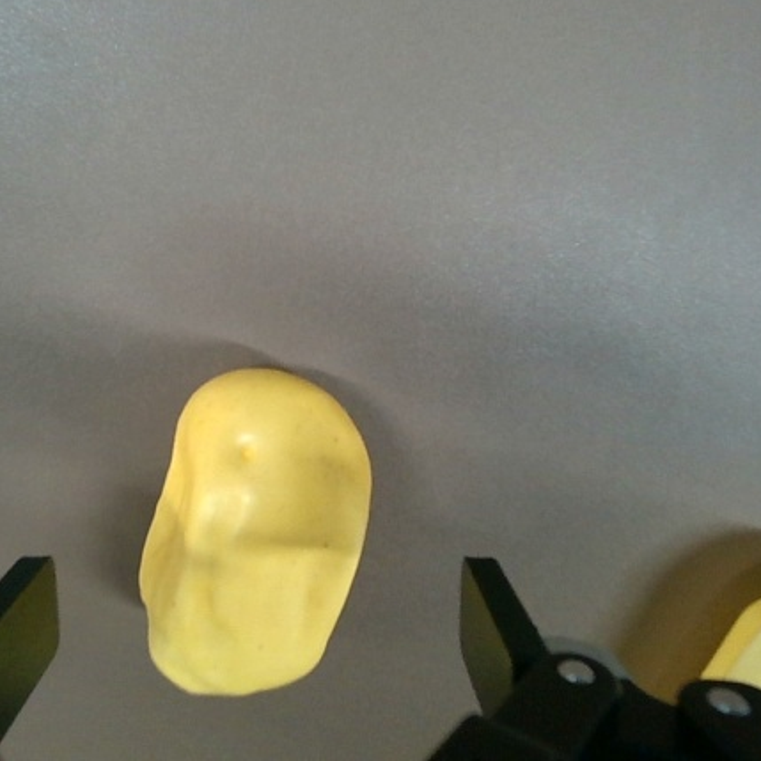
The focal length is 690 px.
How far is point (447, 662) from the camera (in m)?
0.24
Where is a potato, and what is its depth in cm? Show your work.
Pixel: (259, 552)
Edge pixels: (212, 693), (300, 379)
Span in pixels = √((300 - 212)² + (693 - 379)²) = 326 px
Physical span ≈ 9.0 cm
Distance = focal length × physical span / span in pixels = 690 × 9.0 / 326 = 19.0 cm
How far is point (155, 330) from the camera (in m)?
0.21
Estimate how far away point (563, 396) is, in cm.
21.7
